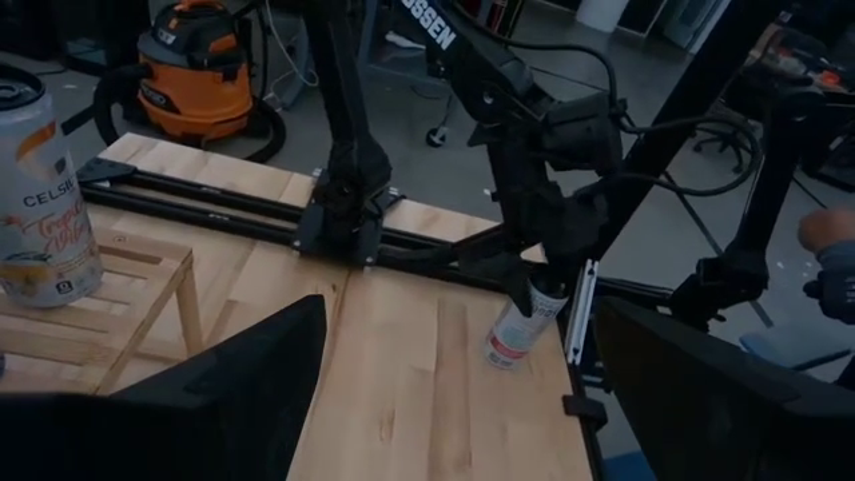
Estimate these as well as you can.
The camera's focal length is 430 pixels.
The can seen at (51, 271) on the left side of the tool?
Yes.
Please estimate how far the can seen at (51, 271) lies ahead of the gripper tips along its pointing axis. Round it.
17cm.
